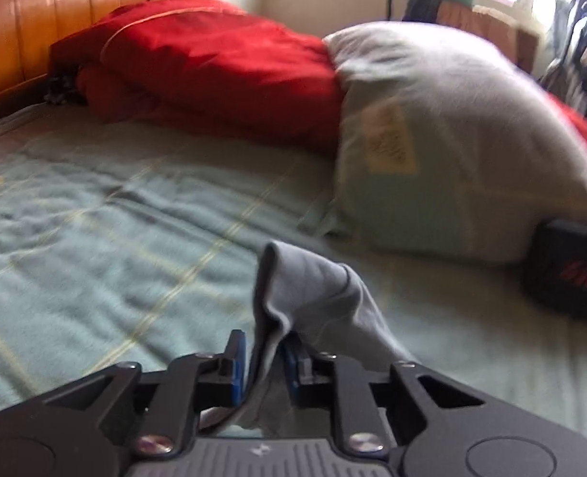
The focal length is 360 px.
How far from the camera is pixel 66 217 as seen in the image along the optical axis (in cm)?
32.3

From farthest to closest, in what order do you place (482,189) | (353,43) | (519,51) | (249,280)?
(519,51) > (353,43) > (482,189) > (249,280)

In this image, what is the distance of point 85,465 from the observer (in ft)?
0.148

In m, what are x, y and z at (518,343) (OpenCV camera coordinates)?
(0.213, 0.094, 0.276)

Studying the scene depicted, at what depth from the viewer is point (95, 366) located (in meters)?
0.200

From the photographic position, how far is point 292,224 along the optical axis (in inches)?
14.50

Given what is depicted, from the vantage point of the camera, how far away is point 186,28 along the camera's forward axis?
1.859 ft

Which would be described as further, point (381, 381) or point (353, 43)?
point (353, 43)

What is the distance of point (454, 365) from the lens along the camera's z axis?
253mm

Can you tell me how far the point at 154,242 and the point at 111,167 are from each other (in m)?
0.184

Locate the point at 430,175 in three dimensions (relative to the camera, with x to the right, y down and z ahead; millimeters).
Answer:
(144, -66, 351)

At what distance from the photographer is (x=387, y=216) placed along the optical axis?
360 mm

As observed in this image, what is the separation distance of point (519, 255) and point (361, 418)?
351mm

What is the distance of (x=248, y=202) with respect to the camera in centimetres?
39.0

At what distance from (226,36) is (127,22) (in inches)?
7.53

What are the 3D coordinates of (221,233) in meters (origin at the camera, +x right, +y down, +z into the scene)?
(-0.069, -0.005, 0.339)

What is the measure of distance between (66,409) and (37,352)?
0.193 m

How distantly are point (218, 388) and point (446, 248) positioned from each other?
320 millimetres

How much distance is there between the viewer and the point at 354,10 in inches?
69.83

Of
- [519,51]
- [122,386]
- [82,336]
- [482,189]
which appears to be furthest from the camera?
[519,51]

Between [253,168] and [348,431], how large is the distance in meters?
0.416

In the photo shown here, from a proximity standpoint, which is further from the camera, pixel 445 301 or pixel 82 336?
pixel 445 301
